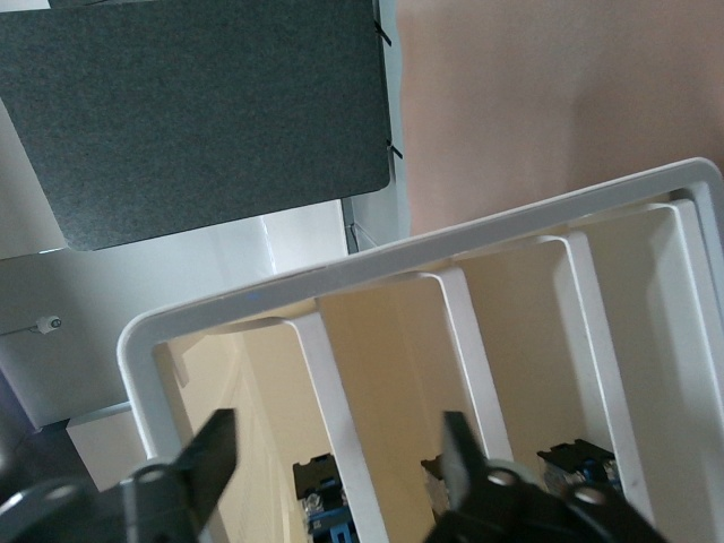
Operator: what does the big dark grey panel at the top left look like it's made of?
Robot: It looks like felt or a similar fabric-type material.
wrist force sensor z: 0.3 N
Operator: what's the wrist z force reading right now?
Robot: The wrist z force reads 0.3 N.
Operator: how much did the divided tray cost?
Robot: Can't tell the tray's price from a photo.
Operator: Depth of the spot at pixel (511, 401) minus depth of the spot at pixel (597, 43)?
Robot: around -0.044 m
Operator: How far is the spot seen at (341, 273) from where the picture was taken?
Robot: around 0.179 m
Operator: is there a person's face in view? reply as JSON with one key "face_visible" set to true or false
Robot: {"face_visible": false}
